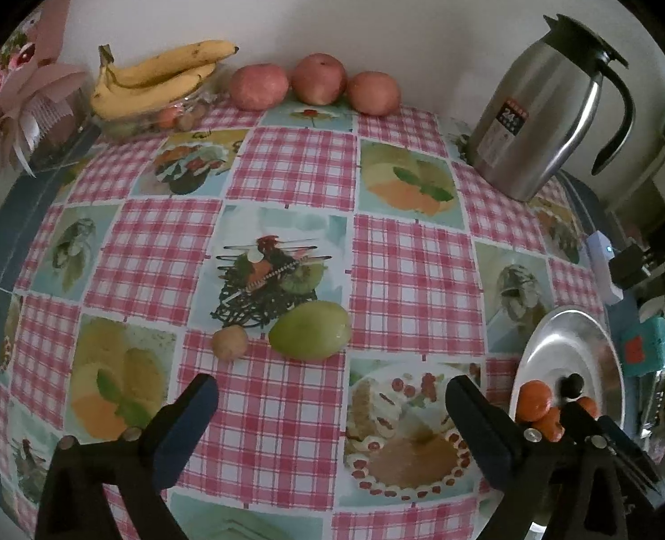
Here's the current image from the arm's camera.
the spot at (153, 234) vs the green fruit @ (309, 330) closest: The green fruit @ (309, 330).
distance between the green fruit @ (309, 330) and the small brown fruit @ (230, 342): 2 inches.
the spot at (404, 494) → the spot at (548, 269) length: 11 inches.
